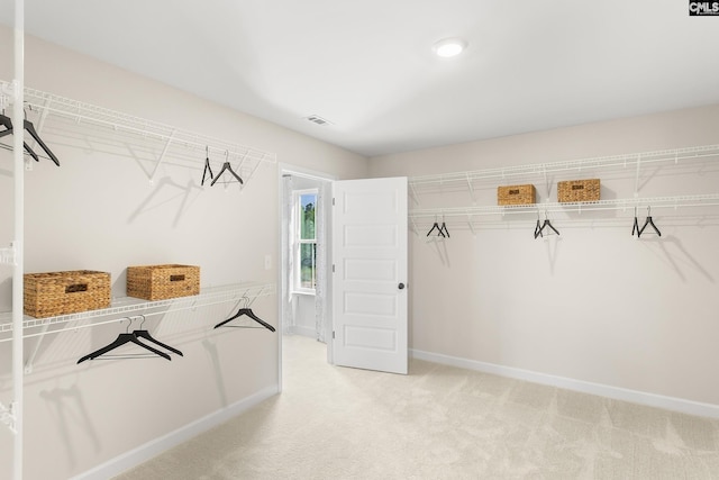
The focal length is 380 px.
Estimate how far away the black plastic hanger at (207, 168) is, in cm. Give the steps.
Opposite edges: (207, 146), (201, 185)
Real span ~ 29.2 cm
Span in pixels = sqrt((207 - 201)**2 + (185 - 146)**2) = 39 px
Depth = focal length * real span / span in pixels = 380 * 29.2 / 39 = 284.5 cm
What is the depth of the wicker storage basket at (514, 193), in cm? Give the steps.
Opposite edges: (496, 196), (536, 194)
Real span ~ 38.0 cm
Span in pixels = sqrt((536 - 496)**2 + (196 - 194)**2) = 40 px
Depth = focal length * real span / span in pixels = 380 * 38.0 / 40 = 361.0 cm
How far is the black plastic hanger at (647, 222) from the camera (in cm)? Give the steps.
Opposite edges: (650, 206), (638, 237)
Real span ~ 27.9 cm
Span in pixels = sqrt((650 - 638)**2 + (237 - 206)**2) = 33 px
Depth = focal length * real span / span in pixels = 380 * 27.9 / 33 = 321.3 cm
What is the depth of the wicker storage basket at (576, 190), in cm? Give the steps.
Opposite edges: (557, 192), (600, 189)
Real span ~ 38.7 cm
Span in pixels = sqrt((600 - 557)**2 + (192 - 189)**2) = 43 px
Depth = focal length * real span / span in pixels = 380 * 38.7 / 43 = 342.0 cm
